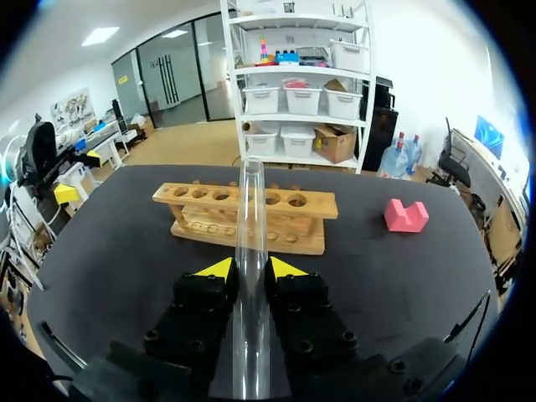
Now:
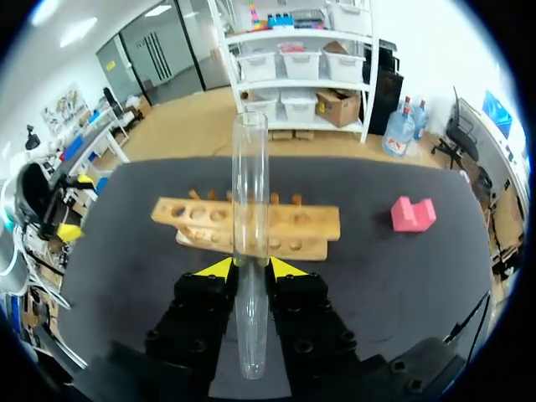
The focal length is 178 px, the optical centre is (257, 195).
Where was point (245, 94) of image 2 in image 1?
[247, 125]
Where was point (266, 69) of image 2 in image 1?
[269, 102]
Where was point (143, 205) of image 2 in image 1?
[141, 197]
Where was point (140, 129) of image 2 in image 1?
[141, 148]
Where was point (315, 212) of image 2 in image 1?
[312, 195]
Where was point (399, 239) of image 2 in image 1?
[394, 238]
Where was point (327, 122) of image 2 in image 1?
[323, 158]
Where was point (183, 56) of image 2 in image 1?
[192, 84]
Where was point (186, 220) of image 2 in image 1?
[188, 198]
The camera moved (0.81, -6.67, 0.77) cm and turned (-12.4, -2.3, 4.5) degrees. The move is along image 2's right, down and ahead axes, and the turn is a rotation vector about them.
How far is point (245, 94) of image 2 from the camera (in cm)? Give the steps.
Same point in image 1: (247, 125)
Lens distortion: too large to triangulate
Depth ≈ 127.2 cm
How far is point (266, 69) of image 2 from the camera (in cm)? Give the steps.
Same point in image 1: (269, 102)
Lens distortion: too large to triangulate
Depth ≈ 109.3 cm
